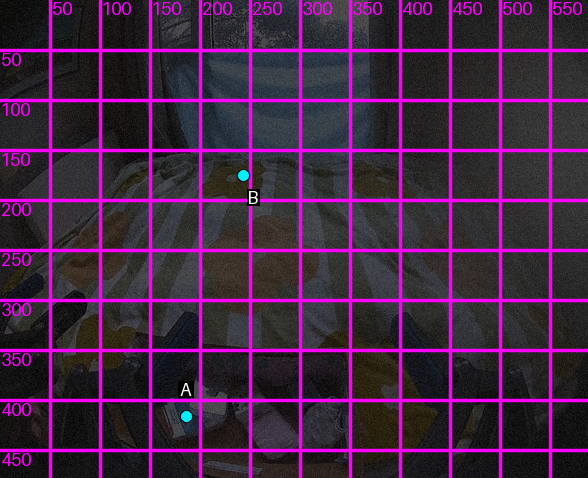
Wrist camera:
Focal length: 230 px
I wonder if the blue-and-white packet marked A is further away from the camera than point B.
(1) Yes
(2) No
(2)
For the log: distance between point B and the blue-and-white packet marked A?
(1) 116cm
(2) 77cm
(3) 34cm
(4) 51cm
(2)
